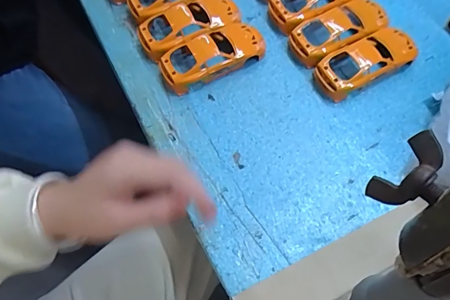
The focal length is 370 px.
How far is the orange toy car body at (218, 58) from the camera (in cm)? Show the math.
Edges: (162, 77), (260, 33)
Actual span ≈ 12.8 cm
Span in pixels = √((260 - 162)² + (77 - 33)²) = 107 px
Distance = focal length × actual span / span in pixels = 370 × 12.8 / 107 = 44.3 cm
